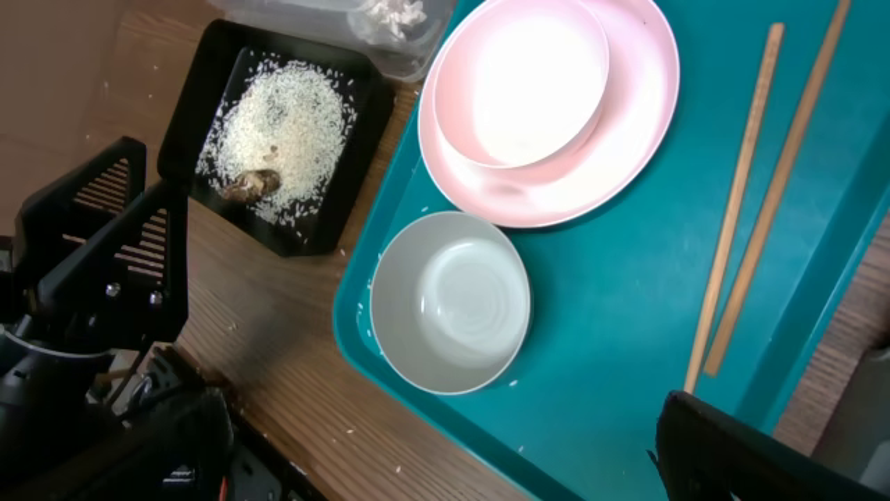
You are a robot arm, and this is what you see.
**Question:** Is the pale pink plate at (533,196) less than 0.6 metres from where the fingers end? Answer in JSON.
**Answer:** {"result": true}

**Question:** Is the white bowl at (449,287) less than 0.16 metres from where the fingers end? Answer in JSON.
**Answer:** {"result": false}

